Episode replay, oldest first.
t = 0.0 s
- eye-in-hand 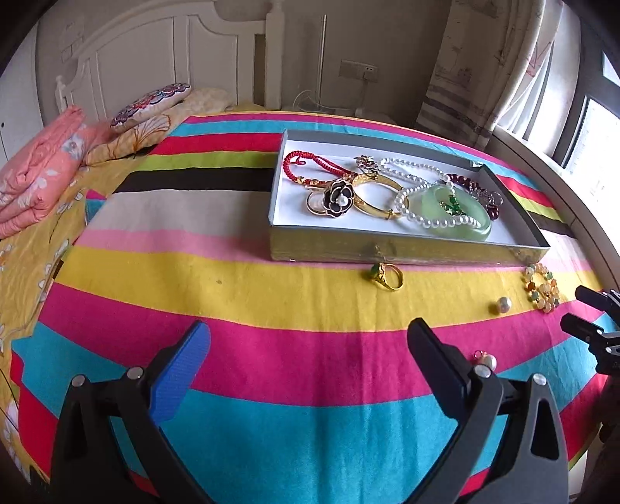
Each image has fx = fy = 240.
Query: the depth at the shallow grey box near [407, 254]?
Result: 0.157 m
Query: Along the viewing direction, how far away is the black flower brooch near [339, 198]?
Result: 0.179 m
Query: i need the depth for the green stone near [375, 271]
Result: 0.154 m
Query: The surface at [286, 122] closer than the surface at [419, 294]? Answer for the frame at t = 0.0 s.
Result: no
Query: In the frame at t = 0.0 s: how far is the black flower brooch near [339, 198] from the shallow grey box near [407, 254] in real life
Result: 0.066 m
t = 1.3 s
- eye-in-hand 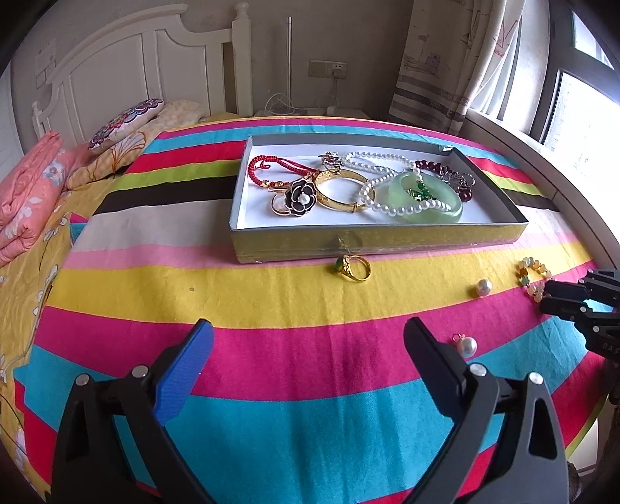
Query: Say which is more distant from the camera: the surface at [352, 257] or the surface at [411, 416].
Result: the surface at [352, 257]
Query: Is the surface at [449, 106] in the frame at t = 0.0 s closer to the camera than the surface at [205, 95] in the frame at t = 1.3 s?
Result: yes
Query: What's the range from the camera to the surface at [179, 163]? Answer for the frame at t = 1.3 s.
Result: 0.272 m
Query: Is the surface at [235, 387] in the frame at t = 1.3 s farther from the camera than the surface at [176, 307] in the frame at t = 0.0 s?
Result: no
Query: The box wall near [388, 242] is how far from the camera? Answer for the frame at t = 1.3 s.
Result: 0.164 m
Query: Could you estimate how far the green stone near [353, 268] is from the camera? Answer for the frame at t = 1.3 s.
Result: 0.167 m
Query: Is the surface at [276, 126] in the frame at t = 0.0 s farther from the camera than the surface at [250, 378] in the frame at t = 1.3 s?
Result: yes
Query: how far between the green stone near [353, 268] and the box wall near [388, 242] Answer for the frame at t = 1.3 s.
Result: 0.031 m
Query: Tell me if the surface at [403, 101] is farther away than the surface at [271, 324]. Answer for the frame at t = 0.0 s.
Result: yes
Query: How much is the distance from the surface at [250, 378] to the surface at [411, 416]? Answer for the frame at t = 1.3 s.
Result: 0.091 m
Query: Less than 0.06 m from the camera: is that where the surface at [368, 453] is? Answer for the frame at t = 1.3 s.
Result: no
